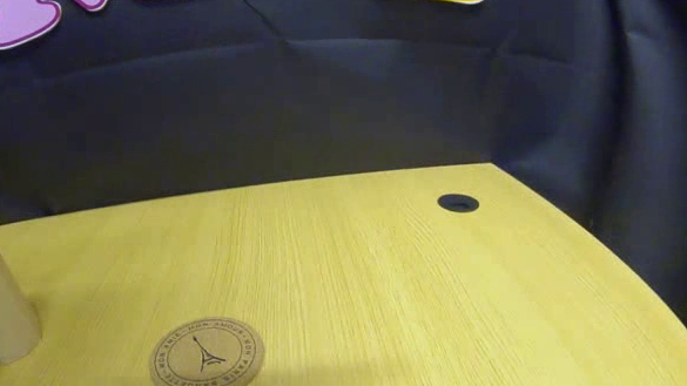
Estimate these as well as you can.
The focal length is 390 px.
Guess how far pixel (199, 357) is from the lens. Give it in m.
0.252

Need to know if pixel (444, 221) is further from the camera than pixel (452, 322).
Yes

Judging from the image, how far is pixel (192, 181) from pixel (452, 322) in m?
0.437

